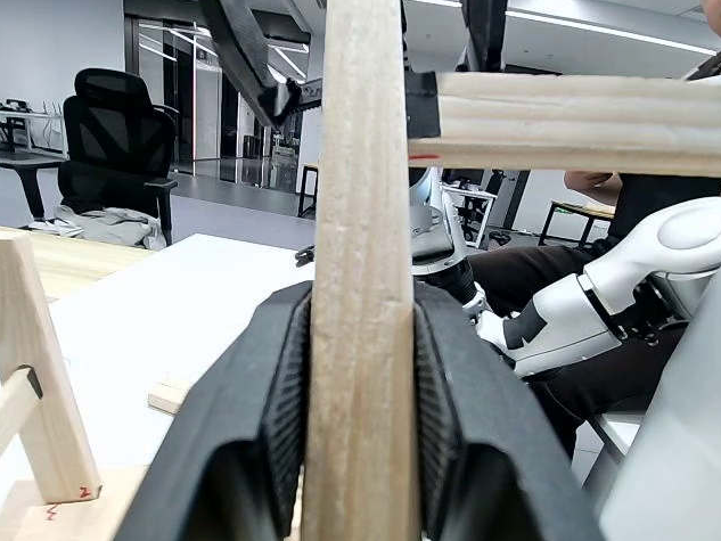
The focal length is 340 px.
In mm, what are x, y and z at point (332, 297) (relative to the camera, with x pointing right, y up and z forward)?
(-6, -6, 74)

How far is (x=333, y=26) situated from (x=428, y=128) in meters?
0.04

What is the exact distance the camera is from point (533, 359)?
367mm

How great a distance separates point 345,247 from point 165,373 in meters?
0.51

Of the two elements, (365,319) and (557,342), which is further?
(557,342)

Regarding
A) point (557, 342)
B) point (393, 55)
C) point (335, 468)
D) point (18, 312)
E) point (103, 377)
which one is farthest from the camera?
point (103, 377)

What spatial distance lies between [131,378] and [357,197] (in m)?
0.52

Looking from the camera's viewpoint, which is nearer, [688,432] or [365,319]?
[365,319]

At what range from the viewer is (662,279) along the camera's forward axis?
0.29 m

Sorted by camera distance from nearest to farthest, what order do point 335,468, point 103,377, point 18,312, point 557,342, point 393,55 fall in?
point 335,468, point 393,55, point 18,312, point 557,342, point 103,377

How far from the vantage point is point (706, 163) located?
118 mm

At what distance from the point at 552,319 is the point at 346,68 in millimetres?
337

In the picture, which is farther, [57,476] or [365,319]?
[57,476]

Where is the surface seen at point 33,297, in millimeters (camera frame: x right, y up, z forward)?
(-230, -20, 241)

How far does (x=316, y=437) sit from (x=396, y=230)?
0.05m

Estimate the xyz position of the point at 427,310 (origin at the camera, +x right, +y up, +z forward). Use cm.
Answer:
(1.4, -0.8, 6.9)

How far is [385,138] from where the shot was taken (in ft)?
0.29

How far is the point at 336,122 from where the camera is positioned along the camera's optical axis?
89 millimetres

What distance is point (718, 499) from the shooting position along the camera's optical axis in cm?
22.7

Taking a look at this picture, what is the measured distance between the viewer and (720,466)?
0.23m

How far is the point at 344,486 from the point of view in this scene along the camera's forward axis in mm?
63

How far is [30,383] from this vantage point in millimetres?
243

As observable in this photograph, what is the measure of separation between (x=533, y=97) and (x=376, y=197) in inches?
3.12
